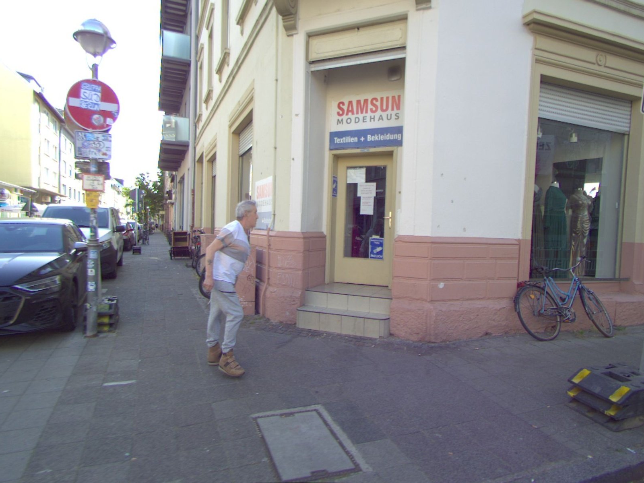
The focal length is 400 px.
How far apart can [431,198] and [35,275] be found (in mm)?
4768

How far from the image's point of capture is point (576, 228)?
7.73m

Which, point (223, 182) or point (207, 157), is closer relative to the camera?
point (223, 182)

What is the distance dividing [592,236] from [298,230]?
5291 mm

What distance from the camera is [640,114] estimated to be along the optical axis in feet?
10.7

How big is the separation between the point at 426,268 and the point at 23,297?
460 centimetres

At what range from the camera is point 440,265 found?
16.4 feet

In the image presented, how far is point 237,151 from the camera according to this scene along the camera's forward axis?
9.37m

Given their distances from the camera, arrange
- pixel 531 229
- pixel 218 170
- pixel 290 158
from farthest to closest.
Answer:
pixel 218 170, pixel 531 229, pixel 290 158

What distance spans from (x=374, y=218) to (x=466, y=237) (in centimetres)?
630

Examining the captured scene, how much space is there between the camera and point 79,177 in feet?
15.2

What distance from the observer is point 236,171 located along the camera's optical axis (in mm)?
9378

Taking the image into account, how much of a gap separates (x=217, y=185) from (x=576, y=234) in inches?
321

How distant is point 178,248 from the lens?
15.4m

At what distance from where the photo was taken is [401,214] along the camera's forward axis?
5.04 metres

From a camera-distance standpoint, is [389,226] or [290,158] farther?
[389,226]

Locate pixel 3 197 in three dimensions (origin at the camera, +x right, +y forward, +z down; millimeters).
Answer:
(-21758, 25962, -2931)

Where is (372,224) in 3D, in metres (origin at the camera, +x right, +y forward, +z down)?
(1.43, 11.41, -0.46)

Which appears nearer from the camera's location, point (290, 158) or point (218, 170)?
point (290, 158)

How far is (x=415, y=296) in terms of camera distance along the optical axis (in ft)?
16.2

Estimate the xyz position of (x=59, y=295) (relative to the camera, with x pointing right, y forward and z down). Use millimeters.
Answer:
(-3071, 4478, 608)

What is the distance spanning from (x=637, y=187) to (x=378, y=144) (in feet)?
13.9

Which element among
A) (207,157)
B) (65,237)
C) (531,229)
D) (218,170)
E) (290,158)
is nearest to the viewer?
(65,237)
